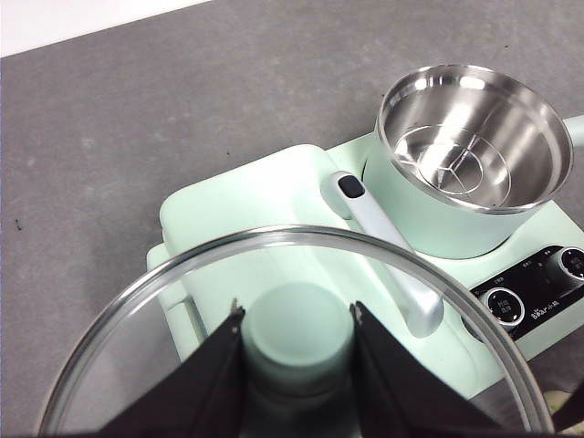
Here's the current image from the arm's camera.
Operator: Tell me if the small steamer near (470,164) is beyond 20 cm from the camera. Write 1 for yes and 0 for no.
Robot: 1
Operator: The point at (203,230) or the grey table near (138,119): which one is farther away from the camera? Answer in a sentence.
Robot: Of the point at (203,230) and the grey table near (138,119), the more remote from the camera is the grey table near (138,119).
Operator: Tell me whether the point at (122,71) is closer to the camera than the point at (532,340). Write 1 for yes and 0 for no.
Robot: 0
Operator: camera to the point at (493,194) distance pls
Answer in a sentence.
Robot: The distance between the lens and the point at (493,194) is 39 cm.
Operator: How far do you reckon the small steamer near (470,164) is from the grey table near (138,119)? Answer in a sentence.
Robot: A straight line from the small steamer near (470,164) to the grey table near (138,119) would be 39 cm long.
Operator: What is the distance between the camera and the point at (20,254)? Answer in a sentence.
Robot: In this image, the depth of the point at (20,254) is roughly 42 cm.
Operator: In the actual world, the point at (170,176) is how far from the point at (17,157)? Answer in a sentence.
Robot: The Euclidean distance from the point at (170,176) to the point at (17,157) measures 18 cm.
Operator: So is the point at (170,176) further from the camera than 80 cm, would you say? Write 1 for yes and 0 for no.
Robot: 0
